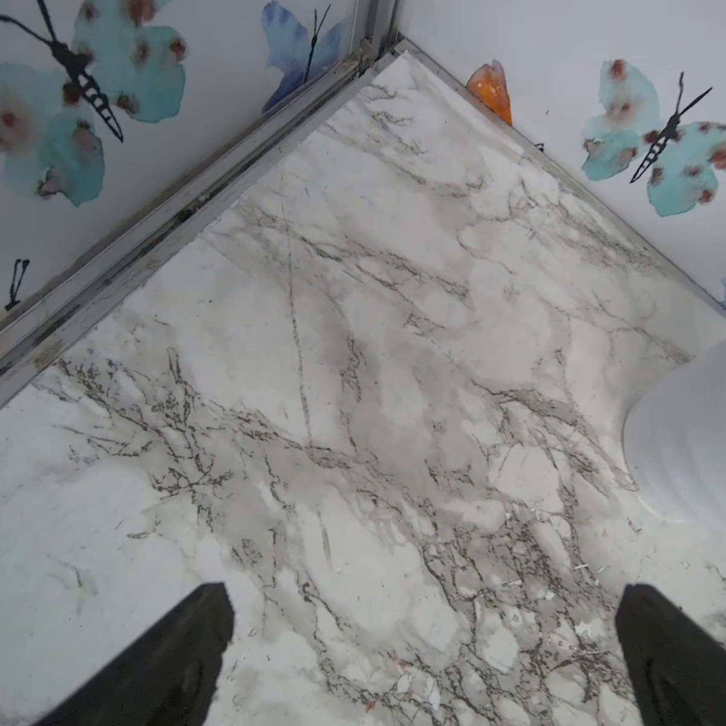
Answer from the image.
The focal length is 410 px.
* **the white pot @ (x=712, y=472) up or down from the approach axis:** down
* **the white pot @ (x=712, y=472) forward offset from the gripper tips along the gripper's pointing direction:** 12.2 centimetres
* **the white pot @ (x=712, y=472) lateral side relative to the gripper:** right
